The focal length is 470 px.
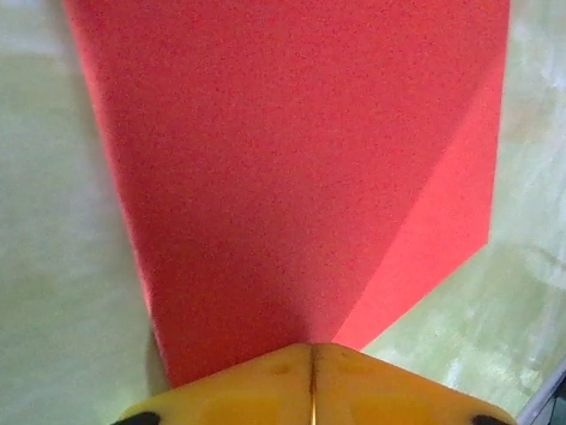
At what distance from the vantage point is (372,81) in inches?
3.20

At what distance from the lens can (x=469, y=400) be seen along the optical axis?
6.8 cm

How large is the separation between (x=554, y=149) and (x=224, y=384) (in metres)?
0.14

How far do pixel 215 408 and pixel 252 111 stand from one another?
44 mm

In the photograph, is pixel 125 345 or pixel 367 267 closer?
pixel 125 345

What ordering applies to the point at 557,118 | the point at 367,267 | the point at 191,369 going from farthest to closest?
the point at 557,118, the point at 367,267, the point at 191,369

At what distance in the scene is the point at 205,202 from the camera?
67 mm

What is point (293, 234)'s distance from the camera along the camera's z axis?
8.1 cm

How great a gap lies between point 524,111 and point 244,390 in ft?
0.35

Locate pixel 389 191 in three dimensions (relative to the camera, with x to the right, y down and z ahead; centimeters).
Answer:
(2.2, -0.4, 9.6)

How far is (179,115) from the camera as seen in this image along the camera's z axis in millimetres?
60

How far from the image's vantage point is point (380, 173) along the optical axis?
92 millimetres

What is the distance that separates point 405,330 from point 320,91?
7.2 cm

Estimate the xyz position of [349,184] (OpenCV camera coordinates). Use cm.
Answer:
(1.2, -0.5, 8.6)

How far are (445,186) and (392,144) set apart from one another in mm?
27

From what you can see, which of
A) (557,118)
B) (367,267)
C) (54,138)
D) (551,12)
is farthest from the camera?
(557,118)

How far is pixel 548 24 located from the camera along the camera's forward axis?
122 millimetres

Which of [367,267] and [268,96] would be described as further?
[367,267]

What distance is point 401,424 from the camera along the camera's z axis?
7.1cm

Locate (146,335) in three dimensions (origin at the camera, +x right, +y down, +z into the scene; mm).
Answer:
(-19, 17, 68)

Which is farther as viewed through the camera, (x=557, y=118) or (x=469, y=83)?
(x=557, y=118)

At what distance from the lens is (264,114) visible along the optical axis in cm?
6.9

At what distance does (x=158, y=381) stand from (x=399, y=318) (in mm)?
65
